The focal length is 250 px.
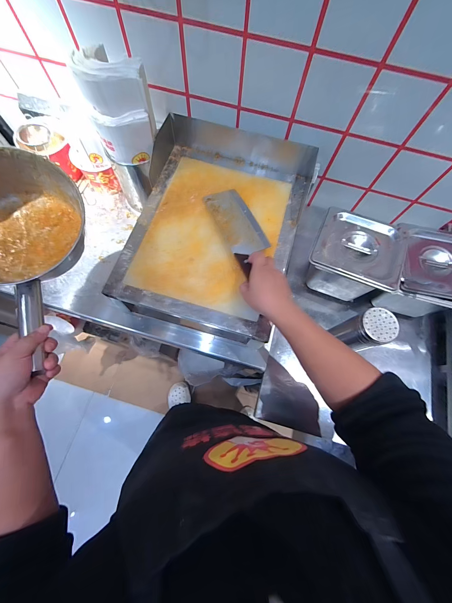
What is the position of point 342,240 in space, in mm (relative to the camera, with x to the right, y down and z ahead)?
(248, -131, 527)

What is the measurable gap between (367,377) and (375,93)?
72.5 centimetres

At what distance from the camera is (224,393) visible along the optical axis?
1.265 m

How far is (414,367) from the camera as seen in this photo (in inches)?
23.16

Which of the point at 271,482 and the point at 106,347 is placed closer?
the point at 271,482

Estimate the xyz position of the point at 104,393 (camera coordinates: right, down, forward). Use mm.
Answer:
(-613, 463, 1241)

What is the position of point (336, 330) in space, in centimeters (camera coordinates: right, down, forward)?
(21.9, 5.8, 48.8)

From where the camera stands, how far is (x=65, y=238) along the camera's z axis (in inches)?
17.63

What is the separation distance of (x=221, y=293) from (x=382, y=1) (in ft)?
2.193

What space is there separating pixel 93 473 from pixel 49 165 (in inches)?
48.77

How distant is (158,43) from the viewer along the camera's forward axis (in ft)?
1.571

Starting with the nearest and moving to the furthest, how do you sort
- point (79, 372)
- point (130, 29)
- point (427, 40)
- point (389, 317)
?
point (389, 317), point (130, 29), point (427, 40), point (79, 372)

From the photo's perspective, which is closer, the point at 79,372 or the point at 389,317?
the point at 389,317

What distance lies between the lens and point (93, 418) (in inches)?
46.77

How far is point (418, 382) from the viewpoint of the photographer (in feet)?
1.884

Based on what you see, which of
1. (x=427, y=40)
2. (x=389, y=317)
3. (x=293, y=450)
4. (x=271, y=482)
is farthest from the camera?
(x=427, y=40)

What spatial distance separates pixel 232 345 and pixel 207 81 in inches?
22.27

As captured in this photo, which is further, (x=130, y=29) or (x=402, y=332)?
(x=402, y=332)

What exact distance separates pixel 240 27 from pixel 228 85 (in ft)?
0.304

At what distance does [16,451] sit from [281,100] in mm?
717

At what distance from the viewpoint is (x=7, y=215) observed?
427mm

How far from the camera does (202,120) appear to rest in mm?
578

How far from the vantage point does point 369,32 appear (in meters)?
0.542
